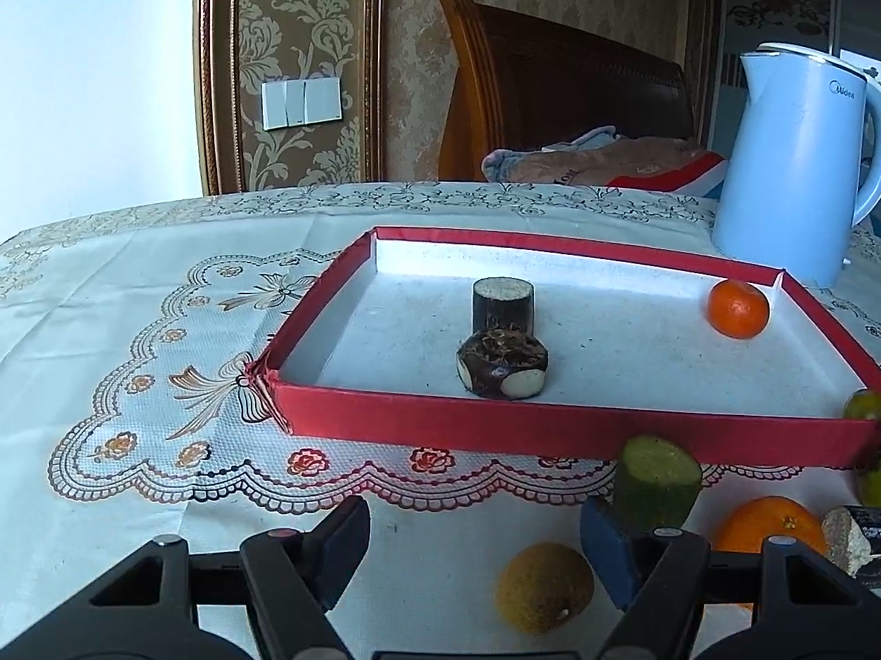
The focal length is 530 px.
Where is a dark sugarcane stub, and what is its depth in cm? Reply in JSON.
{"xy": [503, 303], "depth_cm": 26.9}
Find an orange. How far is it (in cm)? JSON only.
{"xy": [766, 524], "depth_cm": 15.3}
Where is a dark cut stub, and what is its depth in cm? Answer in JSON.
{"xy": [875, 542], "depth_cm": 14.4}
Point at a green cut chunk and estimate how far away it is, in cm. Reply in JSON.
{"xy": [657, 482], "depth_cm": 17.6}
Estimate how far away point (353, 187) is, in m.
0.60
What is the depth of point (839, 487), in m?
0.21
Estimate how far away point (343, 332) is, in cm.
29.8
